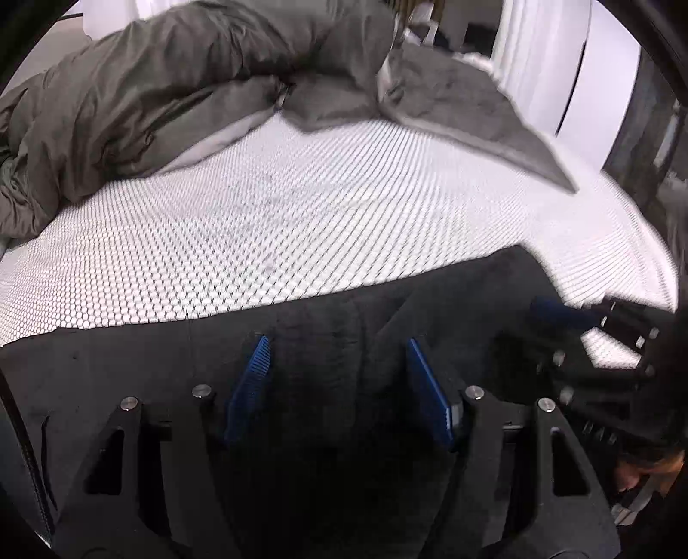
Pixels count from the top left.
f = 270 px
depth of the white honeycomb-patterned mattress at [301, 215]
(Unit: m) 0.291
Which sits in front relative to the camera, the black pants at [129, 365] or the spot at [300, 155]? black pants at [129, 365]
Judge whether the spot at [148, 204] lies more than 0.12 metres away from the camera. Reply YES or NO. YES
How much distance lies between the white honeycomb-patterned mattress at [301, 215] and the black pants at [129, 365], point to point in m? 0.232
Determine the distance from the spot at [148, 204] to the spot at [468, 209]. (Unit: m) 0.454
